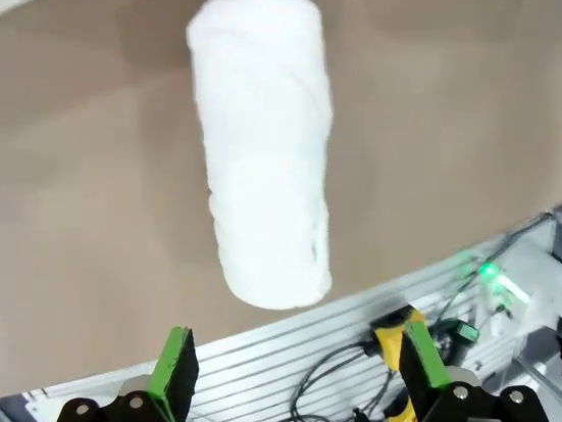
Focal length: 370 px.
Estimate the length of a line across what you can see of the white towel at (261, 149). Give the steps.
True size: about 7.7 cm
Endpoints: (205, 157), (327, 141)
Apparent size = sqrt((327 - 205)^2 + (157 - 141)^2) = 123 px
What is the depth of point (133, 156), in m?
0.248
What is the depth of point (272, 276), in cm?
23.8
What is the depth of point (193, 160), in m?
0.263
